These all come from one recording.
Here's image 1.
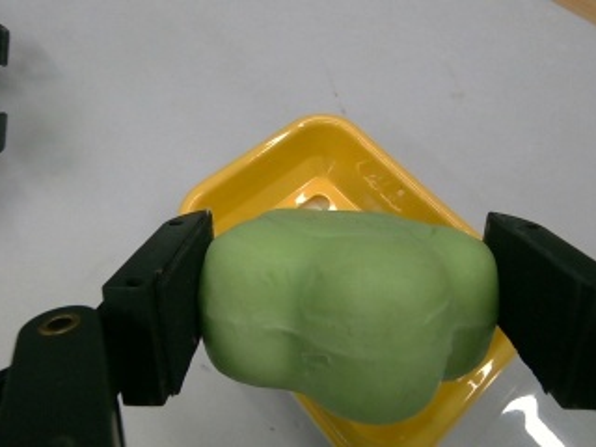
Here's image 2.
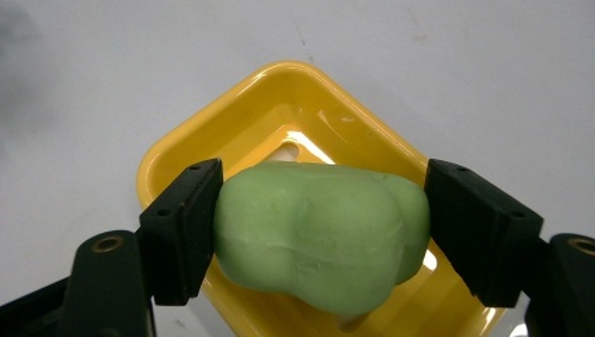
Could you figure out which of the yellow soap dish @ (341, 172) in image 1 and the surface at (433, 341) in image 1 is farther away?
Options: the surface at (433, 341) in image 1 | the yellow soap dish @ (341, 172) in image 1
the yellow soap dish @ (341, 172) in image 1
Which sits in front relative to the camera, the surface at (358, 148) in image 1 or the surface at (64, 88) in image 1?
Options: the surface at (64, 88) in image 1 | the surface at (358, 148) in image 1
the surface at (358, 148) in image 1
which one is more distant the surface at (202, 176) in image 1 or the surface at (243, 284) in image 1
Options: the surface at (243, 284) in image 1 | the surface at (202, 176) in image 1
the surface at (202, 176) in image 1
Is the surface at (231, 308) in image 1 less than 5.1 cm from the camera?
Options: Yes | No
No
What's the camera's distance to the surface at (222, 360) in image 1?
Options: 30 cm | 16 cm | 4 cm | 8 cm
8 cm
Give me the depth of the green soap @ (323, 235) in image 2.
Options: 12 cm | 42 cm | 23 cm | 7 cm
7 cm
